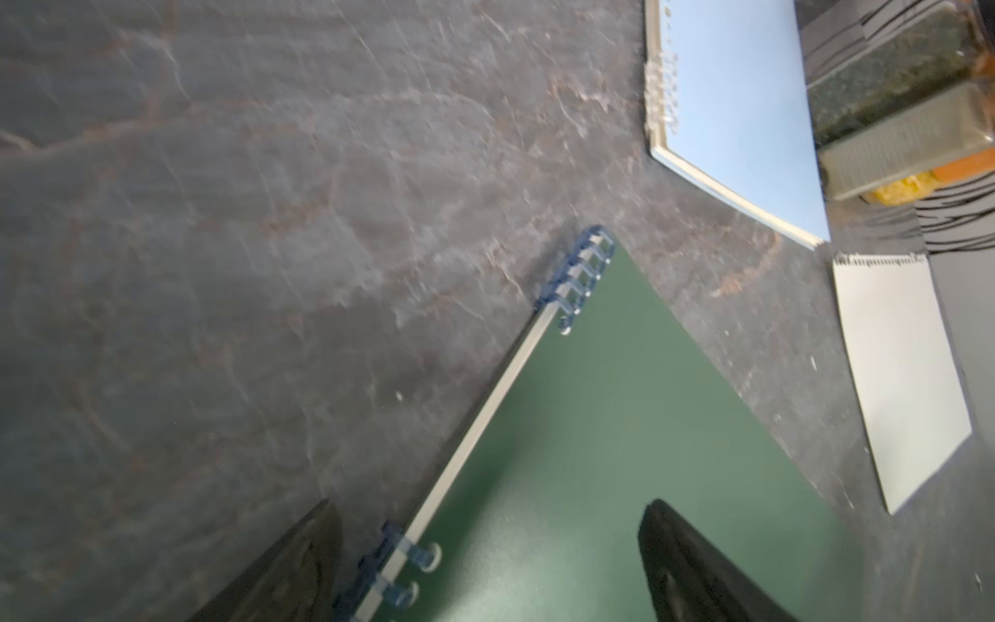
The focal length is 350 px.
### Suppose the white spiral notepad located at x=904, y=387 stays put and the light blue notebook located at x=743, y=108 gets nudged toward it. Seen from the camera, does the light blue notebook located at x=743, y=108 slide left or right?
Right.

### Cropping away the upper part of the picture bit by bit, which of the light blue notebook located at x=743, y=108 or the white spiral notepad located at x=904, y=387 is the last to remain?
The white spiral notepad.

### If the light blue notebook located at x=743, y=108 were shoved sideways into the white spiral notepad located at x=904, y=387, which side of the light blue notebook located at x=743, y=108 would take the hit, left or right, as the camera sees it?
Right.

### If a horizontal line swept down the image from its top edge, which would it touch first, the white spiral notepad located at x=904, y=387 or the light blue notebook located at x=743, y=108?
The light blue notebook.

